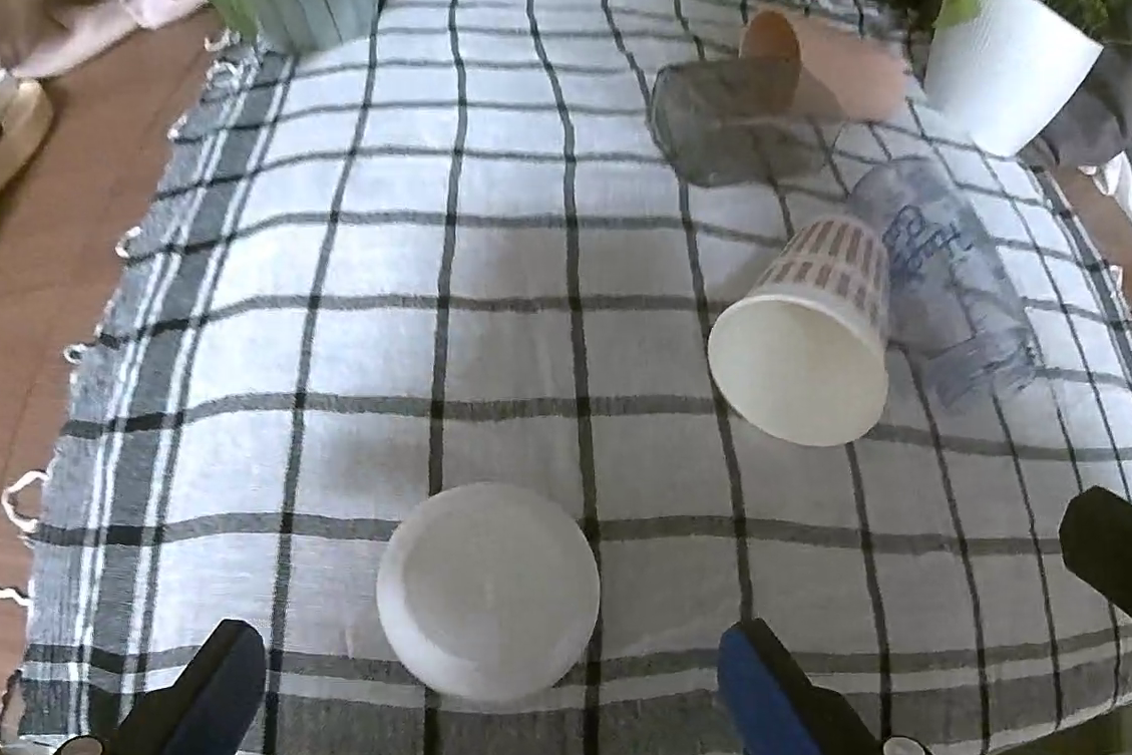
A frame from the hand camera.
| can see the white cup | true |
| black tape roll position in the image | no black tape roll visible |
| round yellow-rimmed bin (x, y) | no round yellow-rimmed bin visible |
